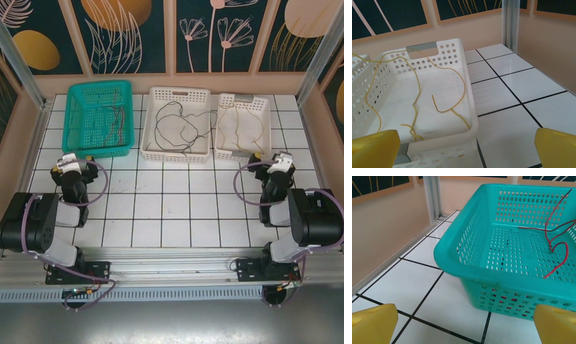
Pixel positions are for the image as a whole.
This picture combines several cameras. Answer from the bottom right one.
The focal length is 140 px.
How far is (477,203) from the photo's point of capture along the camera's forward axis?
265 mm

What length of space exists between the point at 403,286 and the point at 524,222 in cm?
34.4

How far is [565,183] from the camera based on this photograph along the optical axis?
357 mm

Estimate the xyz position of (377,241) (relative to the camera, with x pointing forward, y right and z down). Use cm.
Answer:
(31.8, -20.0, -4.4)

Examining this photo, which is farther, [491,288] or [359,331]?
[491,288]

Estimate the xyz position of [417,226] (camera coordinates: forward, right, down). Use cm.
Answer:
(44.3, -14.7, -11.0)

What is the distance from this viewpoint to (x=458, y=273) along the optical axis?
109 mm

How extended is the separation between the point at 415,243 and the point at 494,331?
0.872ft

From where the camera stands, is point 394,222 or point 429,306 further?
point 394,222

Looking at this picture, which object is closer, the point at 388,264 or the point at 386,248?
the point at 388,264

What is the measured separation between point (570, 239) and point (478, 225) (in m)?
0.226

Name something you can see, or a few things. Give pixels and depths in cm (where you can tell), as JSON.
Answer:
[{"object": "teal basket", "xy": [457, 251], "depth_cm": 15.7}, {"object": "red cable", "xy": [566, 252]}]

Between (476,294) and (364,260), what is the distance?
269mm

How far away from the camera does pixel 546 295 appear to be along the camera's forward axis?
0.094 metres

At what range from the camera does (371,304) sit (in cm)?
20.5

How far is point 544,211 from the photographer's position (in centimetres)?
35.8

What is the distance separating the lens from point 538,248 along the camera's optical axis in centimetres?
31.1

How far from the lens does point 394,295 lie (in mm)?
217
